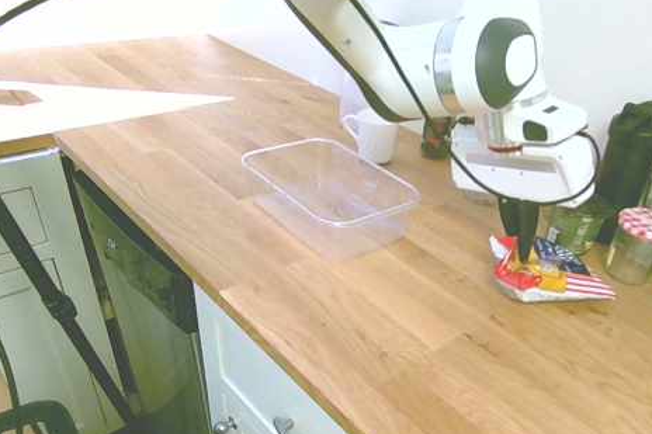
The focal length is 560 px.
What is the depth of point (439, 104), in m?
0.569
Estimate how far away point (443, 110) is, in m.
0.576
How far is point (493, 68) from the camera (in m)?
0.521
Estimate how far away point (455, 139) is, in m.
0.731
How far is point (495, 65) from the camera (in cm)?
52.0
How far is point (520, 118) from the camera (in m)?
0.614
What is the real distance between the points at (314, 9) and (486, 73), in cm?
17.0
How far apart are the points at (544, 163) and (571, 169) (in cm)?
4.1
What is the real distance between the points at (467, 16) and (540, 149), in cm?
16.6
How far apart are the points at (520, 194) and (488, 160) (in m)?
0.062
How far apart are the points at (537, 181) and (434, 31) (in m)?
0.213
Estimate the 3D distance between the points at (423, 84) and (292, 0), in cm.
15.5
